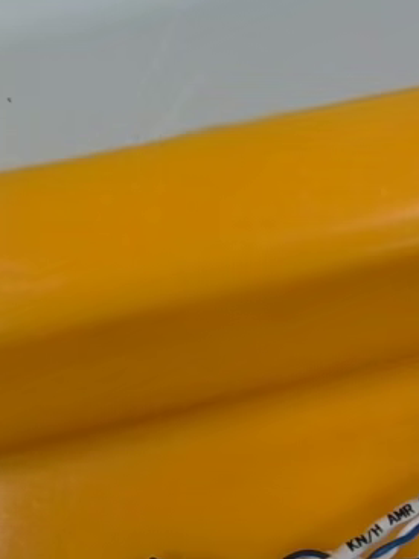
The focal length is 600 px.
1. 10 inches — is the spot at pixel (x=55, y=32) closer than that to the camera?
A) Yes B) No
A) Yes
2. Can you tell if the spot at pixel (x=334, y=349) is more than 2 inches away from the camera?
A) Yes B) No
A) Yes
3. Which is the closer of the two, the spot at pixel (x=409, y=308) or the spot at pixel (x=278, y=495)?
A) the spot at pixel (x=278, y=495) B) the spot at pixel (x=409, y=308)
B) the spot at pixel (x=409, y=308)
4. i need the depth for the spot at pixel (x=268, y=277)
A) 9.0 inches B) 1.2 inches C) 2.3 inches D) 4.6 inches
C) 2.3 inches
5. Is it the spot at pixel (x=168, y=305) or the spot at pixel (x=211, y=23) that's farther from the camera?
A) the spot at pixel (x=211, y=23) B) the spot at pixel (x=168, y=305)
A) the spot at pixel (x=211, y=23)
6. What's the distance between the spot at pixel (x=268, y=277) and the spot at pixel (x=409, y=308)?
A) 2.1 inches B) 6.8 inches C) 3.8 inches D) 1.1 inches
D) 1.1 inches
